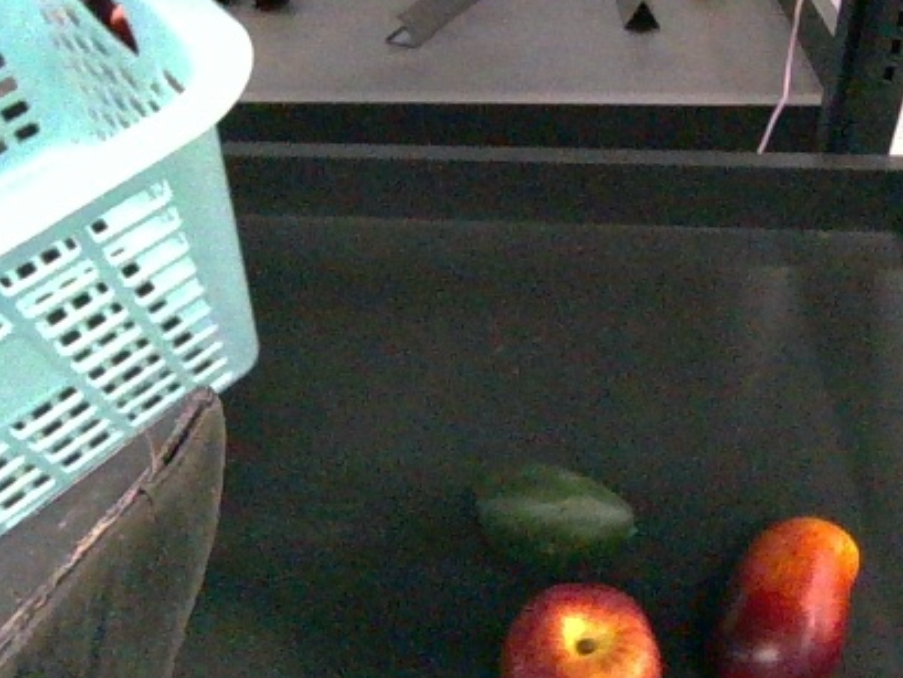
**Question:** With a dark bar growing down from the image's top, would the green fruit at (x=548, y=515) stay uncovered longer than the apple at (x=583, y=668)?
(A) no
(B) yes
**Answer:** A

**Question:** Which way, right or left, is the wrong direction to pan the camera to centre the basket at (x=14, y=166)?
(A) left
(B) right
**Answer:** B

